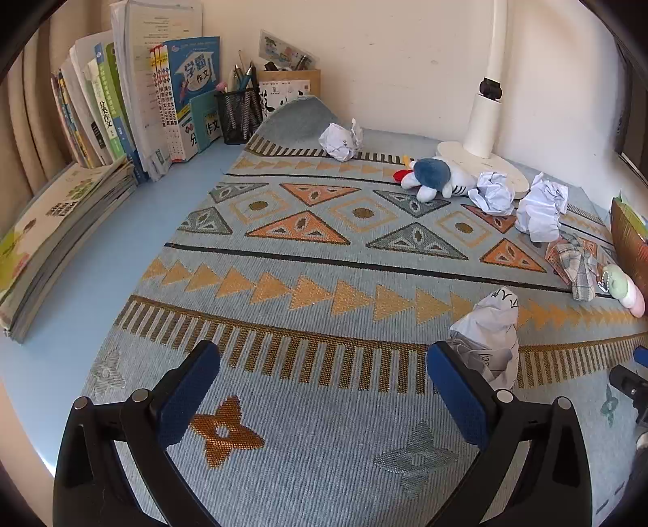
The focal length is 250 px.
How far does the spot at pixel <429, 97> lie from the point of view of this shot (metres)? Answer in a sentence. The image puts the spot at pixel <429, 97> at a depth of 0.317 m.
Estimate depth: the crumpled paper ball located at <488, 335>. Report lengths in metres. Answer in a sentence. Seen from the camera, the crumpled paper ball located at <488, 335> lies at a depth of 0.098 m.
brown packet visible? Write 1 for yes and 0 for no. 0
